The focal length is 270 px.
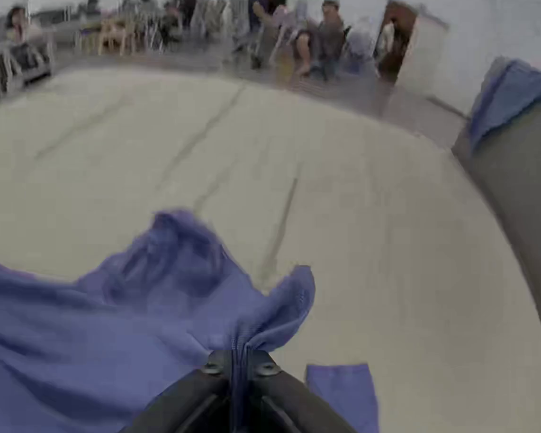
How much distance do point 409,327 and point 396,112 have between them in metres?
4.30

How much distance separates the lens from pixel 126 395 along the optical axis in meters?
0.15

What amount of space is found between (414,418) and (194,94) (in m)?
1.01

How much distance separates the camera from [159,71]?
1.06 metres

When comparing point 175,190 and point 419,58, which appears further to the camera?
point 419,58

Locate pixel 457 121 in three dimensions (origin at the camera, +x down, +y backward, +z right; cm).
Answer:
(-240.7, -540.2, 459.4)

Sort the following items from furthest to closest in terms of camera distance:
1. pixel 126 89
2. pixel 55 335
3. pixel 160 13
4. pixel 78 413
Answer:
pixel 160 13
pixel 126 89
pixel 55 335
pixel 78 413

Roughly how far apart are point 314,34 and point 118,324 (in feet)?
13.82

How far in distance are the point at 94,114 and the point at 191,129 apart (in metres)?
0.32

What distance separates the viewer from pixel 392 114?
11.725ft

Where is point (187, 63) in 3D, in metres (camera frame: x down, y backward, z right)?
(-2.324, -3.512, -1.157)

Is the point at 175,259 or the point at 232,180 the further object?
the point at 232,180

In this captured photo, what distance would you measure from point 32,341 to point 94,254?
17.5 centimetres

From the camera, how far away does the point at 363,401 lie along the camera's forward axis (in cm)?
25.4

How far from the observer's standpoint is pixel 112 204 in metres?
0.40

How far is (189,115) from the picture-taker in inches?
27.72

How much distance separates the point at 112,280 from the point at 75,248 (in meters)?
0.10

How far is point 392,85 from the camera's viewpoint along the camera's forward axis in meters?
5.75

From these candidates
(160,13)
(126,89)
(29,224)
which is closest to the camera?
(29,224)

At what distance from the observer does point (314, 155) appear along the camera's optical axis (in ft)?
2.15

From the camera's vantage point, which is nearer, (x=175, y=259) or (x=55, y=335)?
(x=55, y=335)

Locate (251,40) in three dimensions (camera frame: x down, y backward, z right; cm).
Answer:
(-251.4, -335.4, -19.5)

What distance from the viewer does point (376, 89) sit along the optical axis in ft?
15.48
